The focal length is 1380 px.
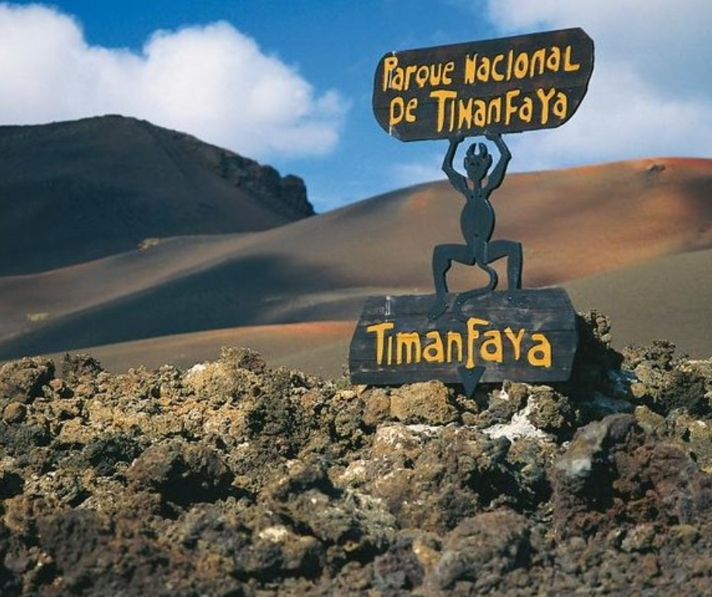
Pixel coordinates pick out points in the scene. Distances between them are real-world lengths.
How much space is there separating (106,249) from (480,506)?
73.7 meters

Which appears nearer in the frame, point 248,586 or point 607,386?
point 248,586

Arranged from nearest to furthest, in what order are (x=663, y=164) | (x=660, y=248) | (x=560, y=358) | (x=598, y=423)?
(x=598, y=423)
(x=560, y=358)
(x=660, y=248)
(x=663, y=164)

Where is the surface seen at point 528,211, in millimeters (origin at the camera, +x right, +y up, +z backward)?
(6818, 3431, -54656)

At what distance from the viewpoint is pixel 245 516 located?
5.45 meters

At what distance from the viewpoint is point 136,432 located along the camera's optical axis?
762 cm

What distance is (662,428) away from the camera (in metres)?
7.59

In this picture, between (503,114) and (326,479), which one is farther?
(503,114)

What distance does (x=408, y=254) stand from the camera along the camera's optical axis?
52656mm

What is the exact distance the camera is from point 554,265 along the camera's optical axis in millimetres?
47781

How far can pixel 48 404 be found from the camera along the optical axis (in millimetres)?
8016

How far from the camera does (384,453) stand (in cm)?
682

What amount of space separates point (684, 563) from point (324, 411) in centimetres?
302

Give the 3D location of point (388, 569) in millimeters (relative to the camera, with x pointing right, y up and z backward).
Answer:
(122, -1003, -5117)

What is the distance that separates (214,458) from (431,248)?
46550 millimetres

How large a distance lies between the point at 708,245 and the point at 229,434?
40.8 meters

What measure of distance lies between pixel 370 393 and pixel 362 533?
2770mm

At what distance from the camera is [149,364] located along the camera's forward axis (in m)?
28.5

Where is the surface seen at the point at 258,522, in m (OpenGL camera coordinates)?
(-0.38, -0.87, -5.37)

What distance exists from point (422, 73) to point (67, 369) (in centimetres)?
317

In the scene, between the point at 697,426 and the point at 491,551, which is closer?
the point at 491,551

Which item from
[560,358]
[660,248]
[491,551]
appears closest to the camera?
[491,551]

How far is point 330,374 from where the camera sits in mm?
19516
